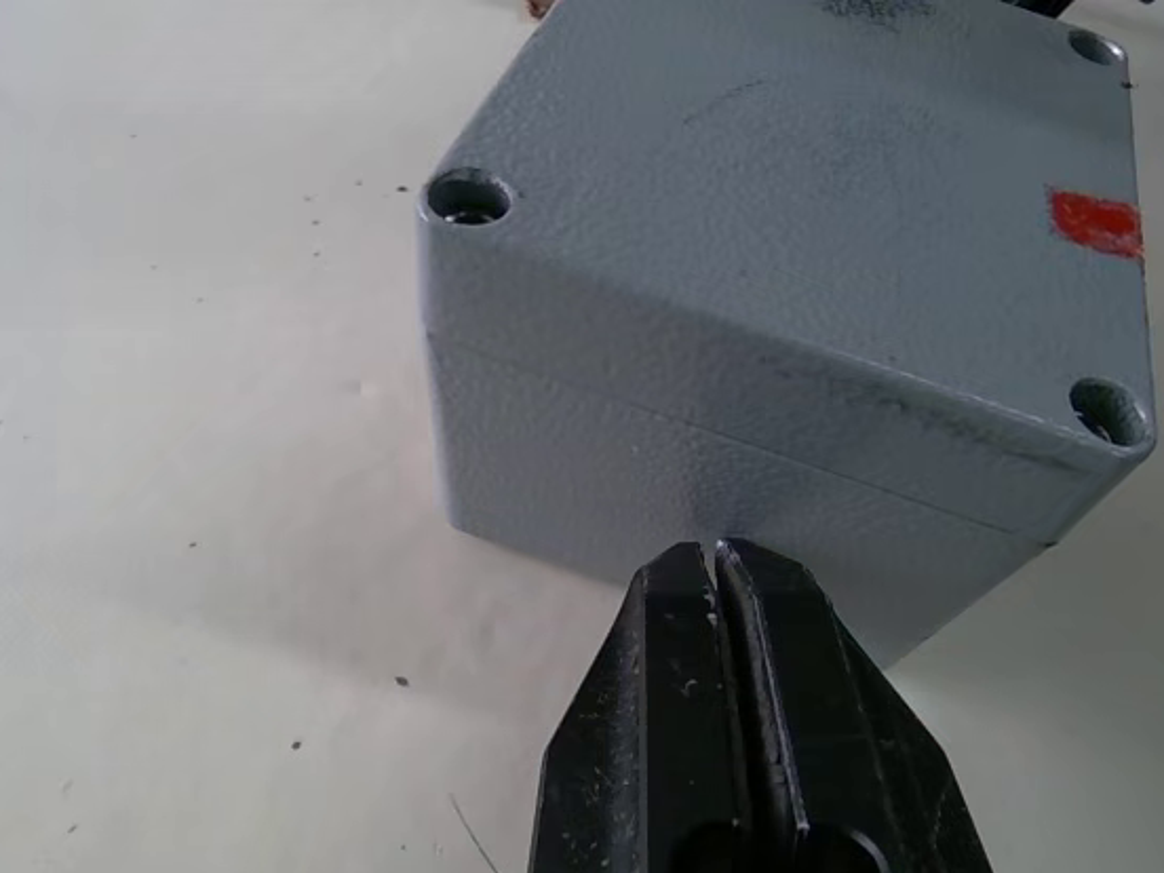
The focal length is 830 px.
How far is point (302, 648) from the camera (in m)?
0.111
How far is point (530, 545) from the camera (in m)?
0.117
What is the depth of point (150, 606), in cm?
11.0
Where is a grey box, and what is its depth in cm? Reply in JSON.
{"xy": [783, 268], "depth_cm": 7.8}
